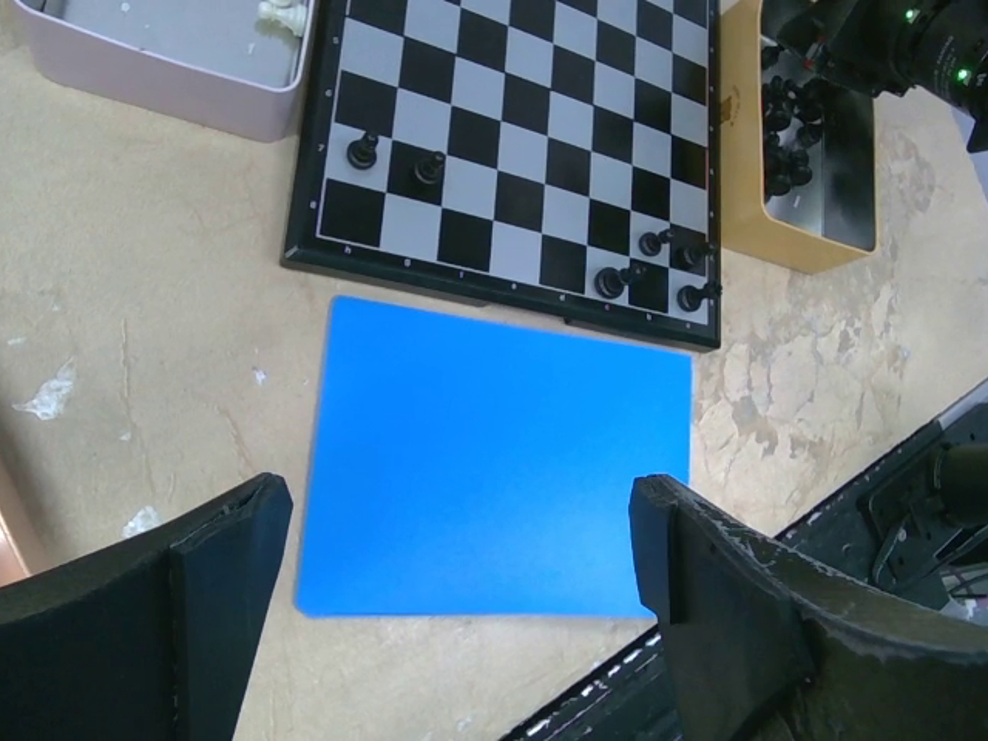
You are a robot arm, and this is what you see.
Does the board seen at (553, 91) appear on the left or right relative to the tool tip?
right
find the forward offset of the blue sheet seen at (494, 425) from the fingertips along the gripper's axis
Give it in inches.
5.8 in
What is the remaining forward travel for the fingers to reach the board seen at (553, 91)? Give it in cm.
32.4 cm
